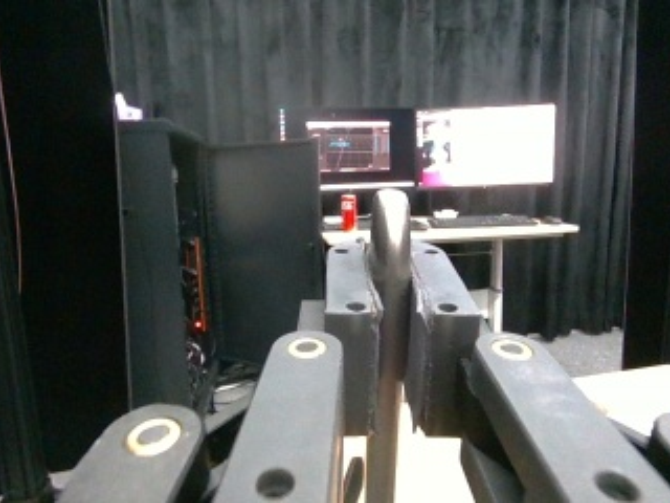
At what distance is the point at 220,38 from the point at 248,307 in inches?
46.33

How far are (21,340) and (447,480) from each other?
115.4 centimetres

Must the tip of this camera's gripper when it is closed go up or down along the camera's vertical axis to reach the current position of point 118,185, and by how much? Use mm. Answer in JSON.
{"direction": "up", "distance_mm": 188}

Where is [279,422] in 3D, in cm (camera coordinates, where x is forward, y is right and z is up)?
(5.5, -0.7, -2.1)

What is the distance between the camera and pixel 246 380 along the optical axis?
2.138 m

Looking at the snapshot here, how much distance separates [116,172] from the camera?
4.040ft

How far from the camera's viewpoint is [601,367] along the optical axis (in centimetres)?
217.6

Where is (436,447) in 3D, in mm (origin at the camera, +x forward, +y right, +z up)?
(593, 133, -257)

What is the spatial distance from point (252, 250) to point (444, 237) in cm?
80.7

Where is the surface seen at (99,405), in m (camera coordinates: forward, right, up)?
(1.331, -0.692, -0.453)

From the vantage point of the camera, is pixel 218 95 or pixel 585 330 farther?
pixel 585 330

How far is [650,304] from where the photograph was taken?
5.026 ft

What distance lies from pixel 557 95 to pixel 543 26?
343 millimetres

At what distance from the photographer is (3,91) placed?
1.123 m

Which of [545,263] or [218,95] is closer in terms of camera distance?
[218,95]

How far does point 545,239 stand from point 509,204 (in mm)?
331

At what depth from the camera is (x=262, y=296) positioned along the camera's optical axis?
196.4 cm

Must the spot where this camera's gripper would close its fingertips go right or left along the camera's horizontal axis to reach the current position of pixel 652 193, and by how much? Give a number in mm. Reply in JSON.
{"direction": "right", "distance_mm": 1022}

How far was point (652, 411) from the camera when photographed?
0.655m

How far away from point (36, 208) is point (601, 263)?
2651mm

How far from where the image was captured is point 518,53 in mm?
2232

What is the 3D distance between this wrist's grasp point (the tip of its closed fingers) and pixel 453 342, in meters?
0.037

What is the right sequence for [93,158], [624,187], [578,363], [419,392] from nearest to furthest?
[419,392] < [93,158] < [578,363] < [624,187]

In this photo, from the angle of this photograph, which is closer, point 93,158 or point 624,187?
point 93,158

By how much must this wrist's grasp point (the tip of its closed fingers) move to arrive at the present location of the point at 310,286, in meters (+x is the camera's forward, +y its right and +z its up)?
(1.707, -0.107, -0.131)

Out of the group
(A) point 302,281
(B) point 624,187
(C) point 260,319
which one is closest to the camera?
(A) point 302,281

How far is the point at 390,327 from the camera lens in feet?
0.301
